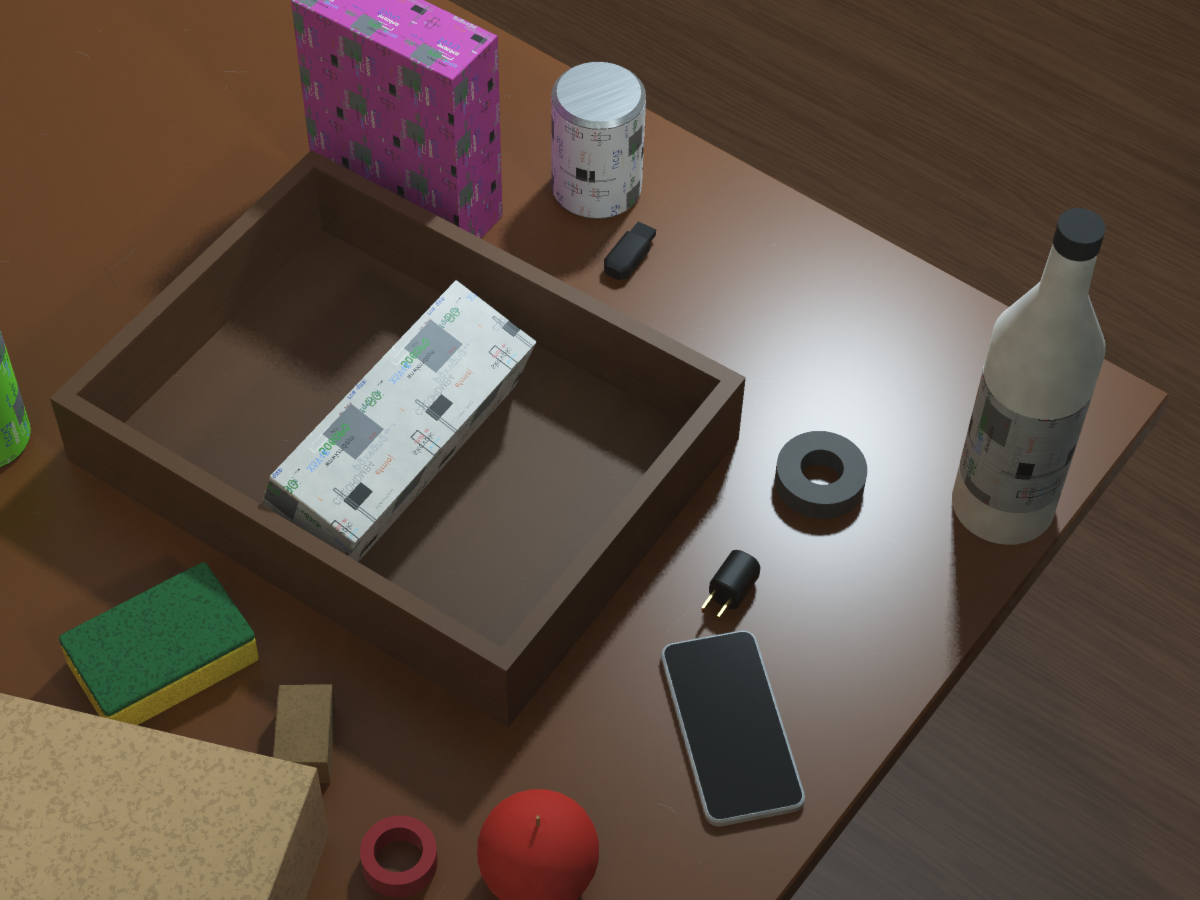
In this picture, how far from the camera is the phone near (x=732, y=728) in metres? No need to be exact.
1.5 meters
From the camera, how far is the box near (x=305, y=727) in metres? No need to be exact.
1.5 meters
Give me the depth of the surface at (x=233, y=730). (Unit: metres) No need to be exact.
1.5 meters
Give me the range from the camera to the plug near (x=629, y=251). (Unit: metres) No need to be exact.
1.7 meters
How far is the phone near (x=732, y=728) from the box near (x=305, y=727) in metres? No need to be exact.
0.3 meters
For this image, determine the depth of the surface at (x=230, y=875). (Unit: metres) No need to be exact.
1.3 meters
